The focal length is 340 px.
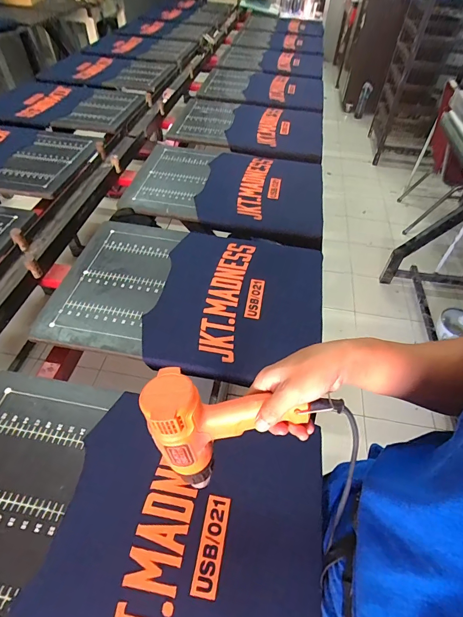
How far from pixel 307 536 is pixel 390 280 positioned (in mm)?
1968

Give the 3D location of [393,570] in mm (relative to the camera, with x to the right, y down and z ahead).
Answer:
(143, 230, 299)

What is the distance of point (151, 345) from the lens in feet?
2.308

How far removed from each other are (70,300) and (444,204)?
258.5cm

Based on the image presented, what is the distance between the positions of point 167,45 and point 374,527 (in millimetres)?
2855

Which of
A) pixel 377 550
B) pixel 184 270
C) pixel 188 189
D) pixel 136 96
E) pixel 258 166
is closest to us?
pixel 377 550

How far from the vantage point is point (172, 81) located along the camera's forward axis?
71.73 inches

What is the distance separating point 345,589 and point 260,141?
5.028 ft

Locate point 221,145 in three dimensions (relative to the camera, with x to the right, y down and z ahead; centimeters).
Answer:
(-3.9, -66.3, 138.6)

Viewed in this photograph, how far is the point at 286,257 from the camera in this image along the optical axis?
93.3 cm

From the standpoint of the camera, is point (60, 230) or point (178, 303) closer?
point (178, 303)

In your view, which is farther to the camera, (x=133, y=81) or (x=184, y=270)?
(x=133, y=81)

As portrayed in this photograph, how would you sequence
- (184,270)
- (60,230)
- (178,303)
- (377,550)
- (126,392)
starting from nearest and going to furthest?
(377,550) < (126,392) < (178,303) < (184,270) < (60,230)

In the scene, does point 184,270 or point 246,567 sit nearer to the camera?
point 246,567

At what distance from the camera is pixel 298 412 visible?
37.3cm

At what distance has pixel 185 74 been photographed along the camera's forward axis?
5.959ft

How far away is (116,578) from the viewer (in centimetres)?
45.2

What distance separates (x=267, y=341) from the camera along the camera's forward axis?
2.382ft

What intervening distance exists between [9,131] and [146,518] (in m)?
1.551

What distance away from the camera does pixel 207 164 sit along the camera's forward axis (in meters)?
1.222

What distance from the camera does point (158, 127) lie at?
4.854 ft

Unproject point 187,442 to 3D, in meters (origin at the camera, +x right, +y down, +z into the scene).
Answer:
(-0.050, 0.151, 0.383)

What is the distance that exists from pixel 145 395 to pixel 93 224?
2420mm
